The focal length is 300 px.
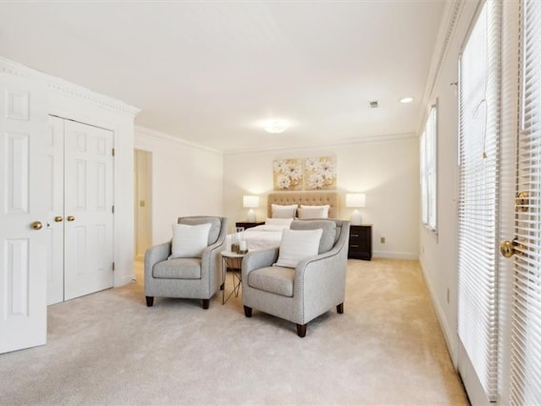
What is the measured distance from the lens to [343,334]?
2.45 metres

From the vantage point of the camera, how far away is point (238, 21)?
7.12 ft

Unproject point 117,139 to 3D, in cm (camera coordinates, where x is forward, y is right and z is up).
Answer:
(379, -199, 82)

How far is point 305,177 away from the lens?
640 centimetres

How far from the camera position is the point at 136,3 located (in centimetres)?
194

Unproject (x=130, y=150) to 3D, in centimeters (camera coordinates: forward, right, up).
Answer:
(398, -190, 72)

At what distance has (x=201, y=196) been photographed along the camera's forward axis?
6484 millimetres

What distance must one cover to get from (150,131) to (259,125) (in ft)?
6.28

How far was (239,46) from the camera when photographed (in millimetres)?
2478

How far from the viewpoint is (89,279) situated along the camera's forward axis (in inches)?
136

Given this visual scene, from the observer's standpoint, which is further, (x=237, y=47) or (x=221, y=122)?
(x=221, y=122)

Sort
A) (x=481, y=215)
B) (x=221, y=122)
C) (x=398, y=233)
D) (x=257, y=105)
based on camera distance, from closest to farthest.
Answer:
(x=481, y=215) < (x=257, y=105) < (x=221, y=122) < (x=398, y=233)

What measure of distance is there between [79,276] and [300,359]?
2755 millimetres

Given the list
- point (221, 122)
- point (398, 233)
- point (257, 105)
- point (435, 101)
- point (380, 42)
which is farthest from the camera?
point (398, 233)

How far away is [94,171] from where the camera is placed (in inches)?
139

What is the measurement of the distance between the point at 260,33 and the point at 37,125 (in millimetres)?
1838

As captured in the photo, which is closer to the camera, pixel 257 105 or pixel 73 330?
pixel 73 330

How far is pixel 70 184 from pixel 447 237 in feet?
12.4

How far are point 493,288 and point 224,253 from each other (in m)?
2.40

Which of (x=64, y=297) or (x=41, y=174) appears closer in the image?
(x=41, y=174)

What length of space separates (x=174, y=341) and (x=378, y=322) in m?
1.74

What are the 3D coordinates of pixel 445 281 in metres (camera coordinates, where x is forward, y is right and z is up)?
(2.47, 1.41, -0.63)

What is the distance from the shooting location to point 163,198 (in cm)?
546
